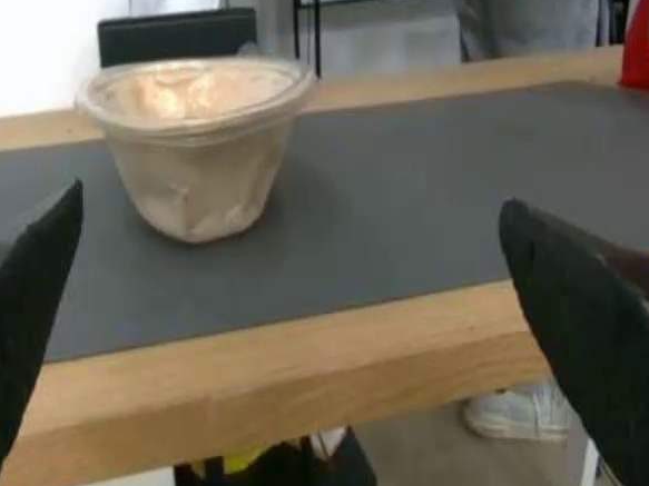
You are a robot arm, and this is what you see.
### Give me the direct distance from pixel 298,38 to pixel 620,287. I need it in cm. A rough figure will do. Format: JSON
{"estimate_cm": 267}

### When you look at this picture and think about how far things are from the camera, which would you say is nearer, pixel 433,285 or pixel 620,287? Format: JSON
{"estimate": "pixel 620,287"}

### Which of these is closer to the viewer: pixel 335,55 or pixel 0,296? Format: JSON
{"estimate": "pixel 0,296"}

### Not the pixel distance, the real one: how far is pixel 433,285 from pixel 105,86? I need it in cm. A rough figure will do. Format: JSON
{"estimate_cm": 24}

